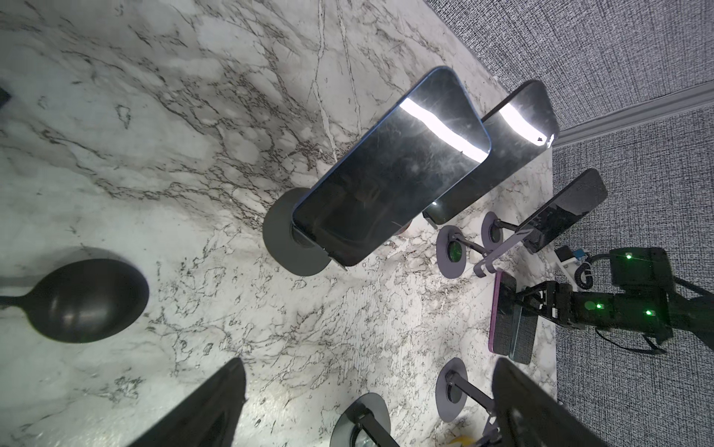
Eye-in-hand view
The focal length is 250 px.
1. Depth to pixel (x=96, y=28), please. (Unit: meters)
0.173 m
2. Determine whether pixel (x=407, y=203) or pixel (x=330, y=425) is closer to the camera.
Pixel (x=407, y=203)
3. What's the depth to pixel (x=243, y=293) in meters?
0.219 m
